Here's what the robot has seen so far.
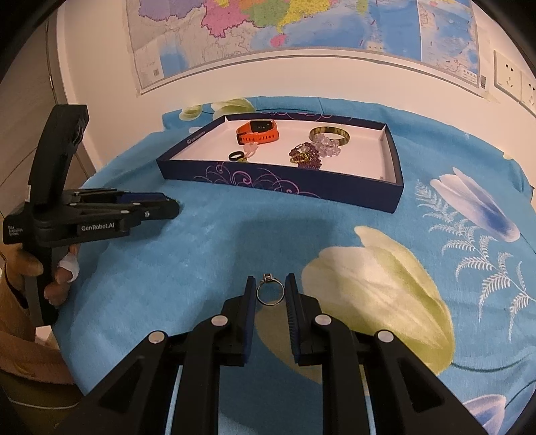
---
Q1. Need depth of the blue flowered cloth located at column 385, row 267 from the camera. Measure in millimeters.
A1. 131mm

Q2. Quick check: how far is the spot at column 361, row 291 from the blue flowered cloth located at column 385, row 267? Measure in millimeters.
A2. 28mm

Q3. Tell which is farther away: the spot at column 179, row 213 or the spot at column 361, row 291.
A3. The spot at column 179, row 213

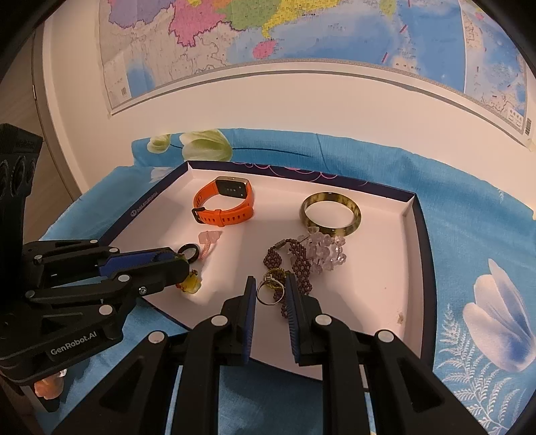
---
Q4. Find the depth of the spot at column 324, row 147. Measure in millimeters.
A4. 256mm

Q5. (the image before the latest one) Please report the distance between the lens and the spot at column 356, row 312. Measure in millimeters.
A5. 114mm

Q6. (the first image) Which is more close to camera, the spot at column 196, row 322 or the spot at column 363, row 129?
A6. The spot at column 196, row 322

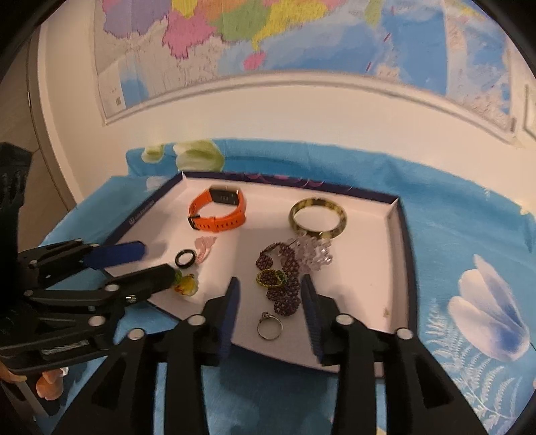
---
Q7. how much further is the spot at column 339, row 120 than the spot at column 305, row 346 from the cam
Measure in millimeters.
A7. 122mm

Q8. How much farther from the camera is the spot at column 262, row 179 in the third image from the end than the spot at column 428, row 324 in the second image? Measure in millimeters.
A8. 108mm

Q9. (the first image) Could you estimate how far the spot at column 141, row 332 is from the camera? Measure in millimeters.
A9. 117mm

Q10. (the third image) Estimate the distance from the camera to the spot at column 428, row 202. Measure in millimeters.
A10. 232mm

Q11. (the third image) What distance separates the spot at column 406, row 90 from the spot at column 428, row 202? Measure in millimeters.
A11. 163mm

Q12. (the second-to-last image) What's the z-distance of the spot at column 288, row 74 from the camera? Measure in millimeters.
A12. 220mm

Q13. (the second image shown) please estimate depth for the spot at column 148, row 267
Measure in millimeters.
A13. 108mm

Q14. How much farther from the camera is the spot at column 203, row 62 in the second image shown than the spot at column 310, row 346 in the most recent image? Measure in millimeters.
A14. 113mm

